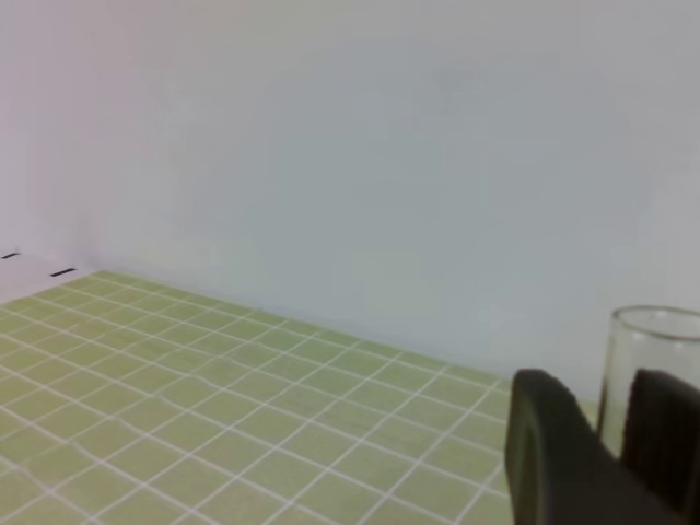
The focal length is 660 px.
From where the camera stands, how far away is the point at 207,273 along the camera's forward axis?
0.765 metres

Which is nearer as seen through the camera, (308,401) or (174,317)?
(308,401)

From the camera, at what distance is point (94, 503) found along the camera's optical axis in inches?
16.80

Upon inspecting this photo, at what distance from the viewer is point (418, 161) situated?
0.554 metres

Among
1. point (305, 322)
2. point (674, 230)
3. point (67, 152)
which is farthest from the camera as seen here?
point (67, 152)

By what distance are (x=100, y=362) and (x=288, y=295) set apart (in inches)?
7.64

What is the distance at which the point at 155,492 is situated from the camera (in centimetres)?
43.4

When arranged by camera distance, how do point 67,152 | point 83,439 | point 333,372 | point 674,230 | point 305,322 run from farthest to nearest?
point 67,152 → point 305,322 → point 333,372 → point 83,439 → point 674,230

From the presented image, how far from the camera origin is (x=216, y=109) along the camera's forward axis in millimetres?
677

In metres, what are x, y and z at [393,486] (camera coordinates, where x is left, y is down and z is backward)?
(-0.035, 0.132, -0.429)

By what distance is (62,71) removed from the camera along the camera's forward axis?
814mm

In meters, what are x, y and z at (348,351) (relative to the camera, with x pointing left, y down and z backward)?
(-0.009, 0.065, -0.614)

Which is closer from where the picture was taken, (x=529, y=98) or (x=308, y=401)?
(x=529, y=98)

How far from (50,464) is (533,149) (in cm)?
41.3

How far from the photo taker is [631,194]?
1.514 feet

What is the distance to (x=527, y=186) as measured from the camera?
0.504 meters

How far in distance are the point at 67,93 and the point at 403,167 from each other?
482mm

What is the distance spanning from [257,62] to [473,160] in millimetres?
234

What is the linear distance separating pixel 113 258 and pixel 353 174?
0.417m

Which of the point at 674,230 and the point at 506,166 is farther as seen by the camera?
the point at 506,166

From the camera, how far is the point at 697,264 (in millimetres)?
450

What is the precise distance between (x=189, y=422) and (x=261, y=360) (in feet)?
0.364

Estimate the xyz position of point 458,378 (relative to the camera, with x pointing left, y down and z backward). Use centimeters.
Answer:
(-10.1, 8.2, -55.7)
